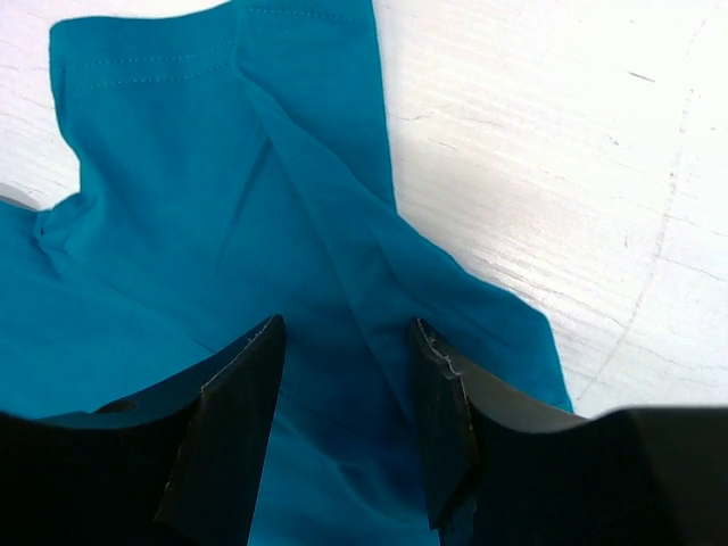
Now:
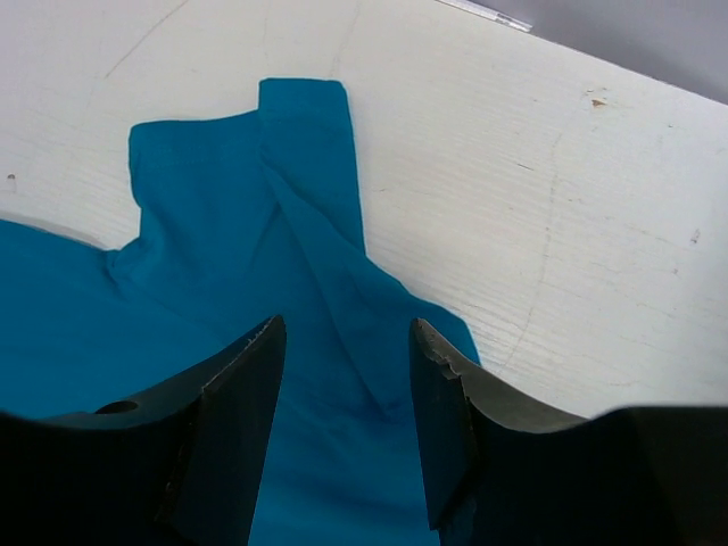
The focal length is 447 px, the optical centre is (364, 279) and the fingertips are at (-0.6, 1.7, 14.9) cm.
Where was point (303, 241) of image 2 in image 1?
[306, 194]
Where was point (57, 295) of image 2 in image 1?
out of view
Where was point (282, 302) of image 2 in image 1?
[279, 282]
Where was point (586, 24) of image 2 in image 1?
out of view
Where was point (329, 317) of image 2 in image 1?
[345, 305]
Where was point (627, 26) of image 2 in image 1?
out of view
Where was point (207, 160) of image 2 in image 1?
[162, 77]
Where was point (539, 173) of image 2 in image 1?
[664, 86]
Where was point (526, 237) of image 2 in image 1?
[636, 187]
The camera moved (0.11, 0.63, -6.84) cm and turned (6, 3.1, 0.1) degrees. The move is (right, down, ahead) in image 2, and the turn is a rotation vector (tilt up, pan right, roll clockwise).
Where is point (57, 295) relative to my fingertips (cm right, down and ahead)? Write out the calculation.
Same point in image 1: out of view, so can't triangulate
Depth by eye ≈ 22.4 cm
Right of the camera ≈ -15.6 cm
Down from the camera ≈ 0.8 cm
Offset = (right, down, depth) − fingertips = (-15.6, 0.8, 22.4) − (-0.6, 1.7, 14.9) = (-15.0, -0.9, 7.5) cm
Would closing now pinch that exact spot? no
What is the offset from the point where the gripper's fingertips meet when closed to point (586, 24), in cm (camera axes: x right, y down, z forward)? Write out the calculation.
Same point in image 1: out of view, so can't triangulate
Depth by eye ≈ 21.1 cm
Right of the camera ≈ 10.6 cm
Down from the camera ≈ -12.2 cm
Offset = (right, down, depth) − fingertips = (10.6, -12.2, 21.1) − (-0.6, 1.7, 14.9) = (11.2, -13.9, 6.2) cm
Would closing now pinch that exact spot? no
